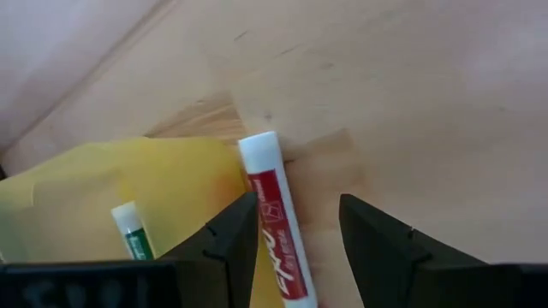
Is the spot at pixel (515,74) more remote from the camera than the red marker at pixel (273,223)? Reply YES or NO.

NO.

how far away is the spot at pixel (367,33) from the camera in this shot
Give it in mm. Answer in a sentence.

The spot at pixel (367,33) is at a depth of 110 millimeters.

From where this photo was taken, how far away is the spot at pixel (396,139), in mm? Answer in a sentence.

The distance between the lens and the spot at pixel (396,139) is 115 millimeters.

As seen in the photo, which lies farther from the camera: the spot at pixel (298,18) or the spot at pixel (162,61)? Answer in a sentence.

Comparing the spot at pixel (298,18) with the spot at pixel (162,61), the object at greater depth is the spot at pixel (162,61).

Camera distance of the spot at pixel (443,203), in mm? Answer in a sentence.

The distance from the camera to the spot at pixel (443,203) is 113 millimeters.

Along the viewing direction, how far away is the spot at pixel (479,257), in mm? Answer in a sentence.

The camera is separated from the spot at pixel (479,257) by 112 millimeters.

